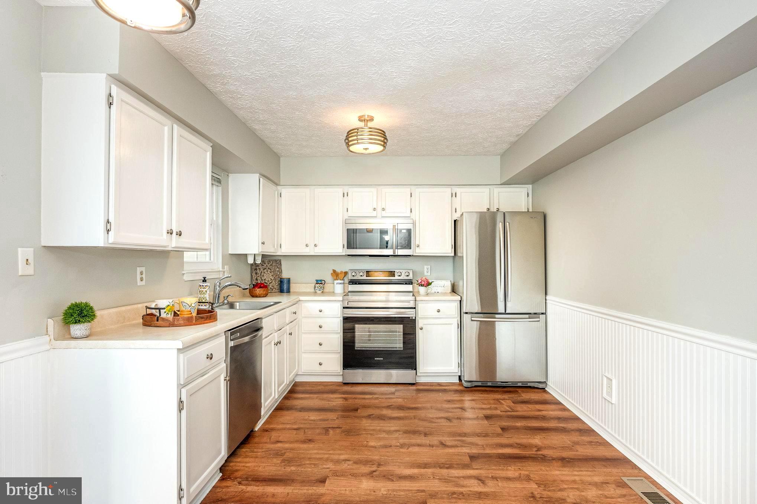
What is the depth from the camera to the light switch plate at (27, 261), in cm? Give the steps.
Edges: (25, 247), (26, 275)
Physical size parallel to the image plane ≈ 12.4 cm
Apparent size = sqrt((26 - 25)^2 + (275 - 247)^2) = 28 px
Focal length ≈ 390 px
Distance = focal length * physical size / apparent size = 390 * 12.4 / 28 = 172.7 cm
